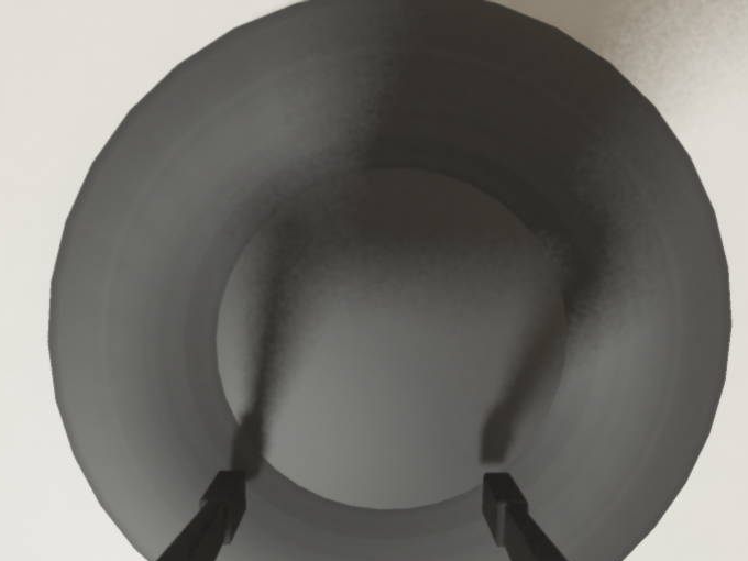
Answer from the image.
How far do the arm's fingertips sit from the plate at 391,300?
Approximately 56 mm.
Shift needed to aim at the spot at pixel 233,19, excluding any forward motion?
36 mm to the left, then 134 mm up.
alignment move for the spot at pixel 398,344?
11 mm to the right, then 41 mm up.
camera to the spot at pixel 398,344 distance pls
Approximately 137 mm.
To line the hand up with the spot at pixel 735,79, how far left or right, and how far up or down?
109 mm to the right, then 120 mm up.
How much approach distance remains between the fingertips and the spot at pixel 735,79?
Approximately 16 mm.
